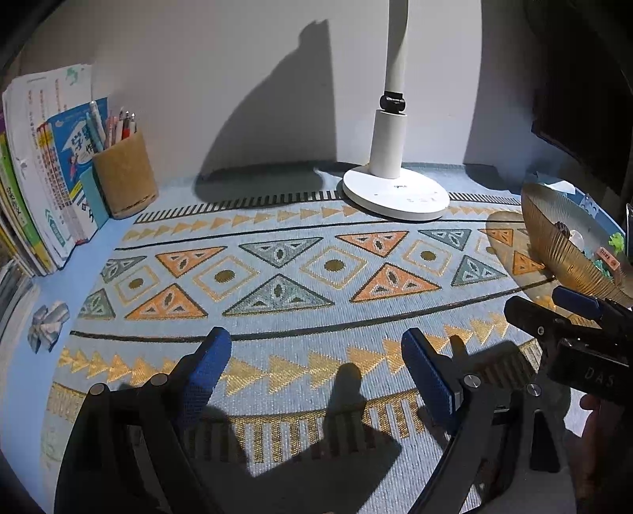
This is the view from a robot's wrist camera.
**Give me the range from the camera to the cork pen cup at (125, 178). Report lengths in millimetres. Answer in a sentence.**
The cork pen cup at (125, 178) sits about 269 millimetres away.

**Give me the range from the camera to the point at (156, 326). Report lengths in millimetres. Answer in a sentence.**
The point at (156, 326) sits about 163 millimetres away.

**Give me the range from the camera to the point at (315, 188). Report lengths in millimetres. Answer in a sentence.**
The point at (315, 188) sits about 337 millimetres away.

**Give me the range from the camera to the point at (306, 123). Report lengths in millimetres. Answer in a sentence.**
The point at (306, 123) sits about 340 millimetres away.

